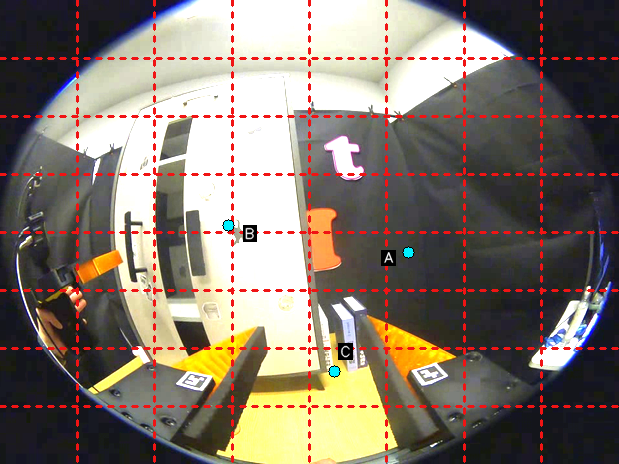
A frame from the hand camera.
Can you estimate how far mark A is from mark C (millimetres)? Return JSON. {"value_mm": 742}
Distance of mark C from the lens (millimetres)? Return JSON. {"value_mm": 572}
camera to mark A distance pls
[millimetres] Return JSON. {"value_mm": 987}
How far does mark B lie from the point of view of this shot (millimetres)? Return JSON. {"value_mm": 393}
